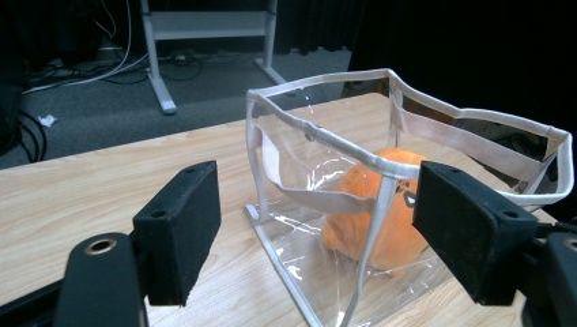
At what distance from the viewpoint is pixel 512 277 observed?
0.226 feet
